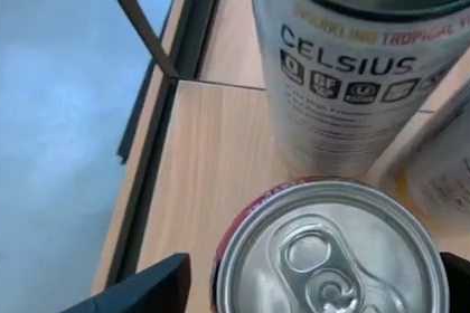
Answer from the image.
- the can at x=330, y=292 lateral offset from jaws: right by 0.3 centimeters
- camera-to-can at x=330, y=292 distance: 8.4 centimeters
